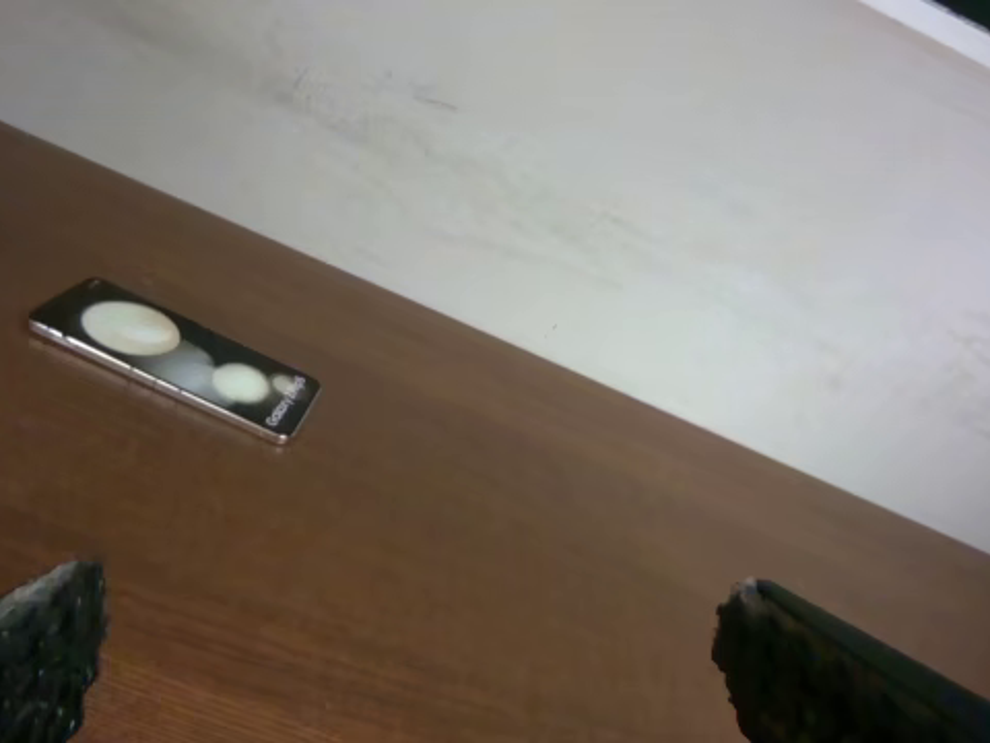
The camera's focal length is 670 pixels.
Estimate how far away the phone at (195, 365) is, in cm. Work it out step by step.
Actual span ~ 16.7 cm
Edges: (53, 299), (306, 416)
Apparent span = sqrt((306 - 53)**2 + (416 - 299)**2) = 279 px
Depth = focal length * actual span / apparent span = 670 * 16.7 / 279 = 40.1 cm
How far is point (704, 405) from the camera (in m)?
0.656
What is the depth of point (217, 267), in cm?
52.7
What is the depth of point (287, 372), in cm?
44.0
